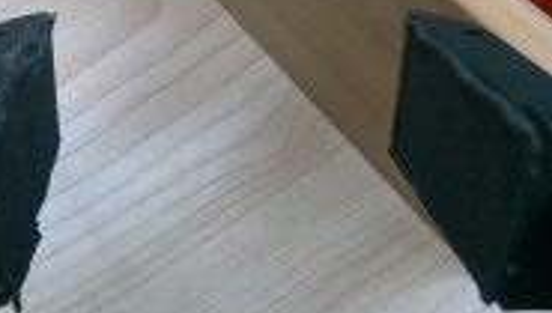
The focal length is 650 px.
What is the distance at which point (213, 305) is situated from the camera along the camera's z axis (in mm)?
174

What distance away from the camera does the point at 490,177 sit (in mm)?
90

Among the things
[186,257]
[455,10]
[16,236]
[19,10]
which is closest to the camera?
[16,236]

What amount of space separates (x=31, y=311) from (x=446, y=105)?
121 mm

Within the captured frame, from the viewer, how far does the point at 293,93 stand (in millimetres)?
205

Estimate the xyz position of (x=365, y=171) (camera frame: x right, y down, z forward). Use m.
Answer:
(0.025, 0.004, 0.197)

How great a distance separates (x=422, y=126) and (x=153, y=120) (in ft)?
0.349

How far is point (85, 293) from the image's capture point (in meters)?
0.170

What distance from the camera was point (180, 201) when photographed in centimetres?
18.4

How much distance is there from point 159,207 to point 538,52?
0.104 m

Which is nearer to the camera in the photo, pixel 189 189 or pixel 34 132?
pixel 34 132

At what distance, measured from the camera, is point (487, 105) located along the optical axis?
0.088 m

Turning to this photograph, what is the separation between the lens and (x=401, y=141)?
4.58 inches

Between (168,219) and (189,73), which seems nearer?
(168,219)

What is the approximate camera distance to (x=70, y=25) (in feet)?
0.666

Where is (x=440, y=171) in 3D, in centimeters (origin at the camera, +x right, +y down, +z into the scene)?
(2.4, 0.2, 10.2)

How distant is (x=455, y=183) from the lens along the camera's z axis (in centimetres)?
9.8

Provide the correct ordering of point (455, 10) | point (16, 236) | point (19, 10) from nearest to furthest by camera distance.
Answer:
point (16, 236), point (455, 10), point (19, 10)

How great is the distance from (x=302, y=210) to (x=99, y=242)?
5.7cm

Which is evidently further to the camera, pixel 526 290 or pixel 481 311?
pixel 481 311

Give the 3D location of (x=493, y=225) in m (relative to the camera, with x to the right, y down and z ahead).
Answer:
(0.028, 0.008, 0.090)

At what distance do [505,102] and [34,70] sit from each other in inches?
2.56
